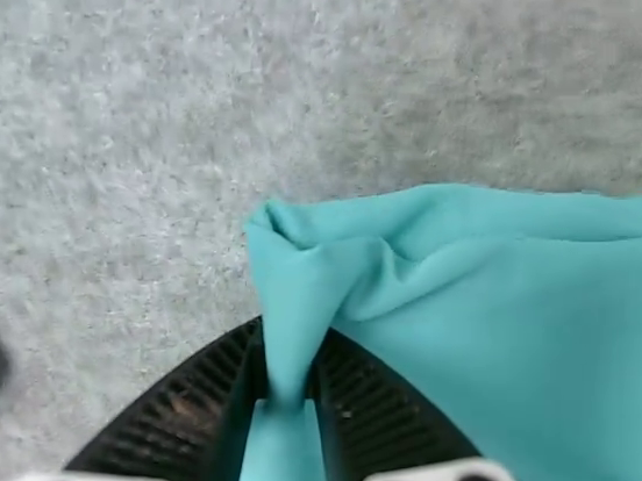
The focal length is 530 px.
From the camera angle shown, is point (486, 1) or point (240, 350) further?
point (486, 1)

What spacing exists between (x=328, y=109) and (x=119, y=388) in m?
0.107

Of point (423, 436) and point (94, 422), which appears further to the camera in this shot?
point (94, 422)

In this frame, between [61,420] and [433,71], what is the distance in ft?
0.505

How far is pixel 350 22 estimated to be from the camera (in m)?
0.140

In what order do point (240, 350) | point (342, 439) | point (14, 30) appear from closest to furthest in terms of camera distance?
1. point (342, 439)
2. point (240, 350)
3. point (14, 30)

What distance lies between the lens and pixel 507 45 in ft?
0.468

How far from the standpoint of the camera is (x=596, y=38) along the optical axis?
5.63 inches

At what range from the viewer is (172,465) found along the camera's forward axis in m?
0.080

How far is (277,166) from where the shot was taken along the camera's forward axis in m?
0.149

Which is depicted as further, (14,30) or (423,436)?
(14,30)

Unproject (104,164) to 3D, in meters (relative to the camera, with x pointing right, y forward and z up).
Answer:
(-0.061, 0.148, 0.021)

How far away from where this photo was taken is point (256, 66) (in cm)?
14.2

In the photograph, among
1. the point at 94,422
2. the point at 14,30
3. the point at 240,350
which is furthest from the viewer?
the point at 94,422

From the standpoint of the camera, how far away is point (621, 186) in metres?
0.153

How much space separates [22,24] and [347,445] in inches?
5.25

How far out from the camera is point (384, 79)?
5.67 inches

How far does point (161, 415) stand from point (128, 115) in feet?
0.287

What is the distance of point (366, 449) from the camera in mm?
85

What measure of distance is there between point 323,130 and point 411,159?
2.6 cm

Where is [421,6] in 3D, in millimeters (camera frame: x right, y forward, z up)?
(27, 140, 62)

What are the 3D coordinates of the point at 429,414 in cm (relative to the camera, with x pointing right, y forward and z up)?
(1.9, 9.3, -3.0)
